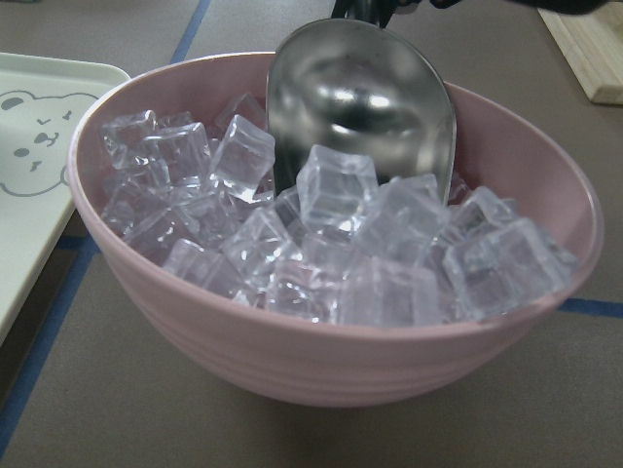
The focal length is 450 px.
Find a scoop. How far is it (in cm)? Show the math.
Position in the image: (351, 88)
Edge pixels: (267, 102), (453, 113)
Apparent size = sqrt((453 - 267)^2 + (113 - 102)^2) = 186 px
Physical size: about 9.3 cm
Depth = focal length * physical size / apparent size = 450 * 9.3 / 186 = 22.5 cm
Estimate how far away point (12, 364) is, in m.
0.221
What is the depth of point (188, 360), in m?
0.229
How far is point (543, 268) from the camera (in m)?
0.135
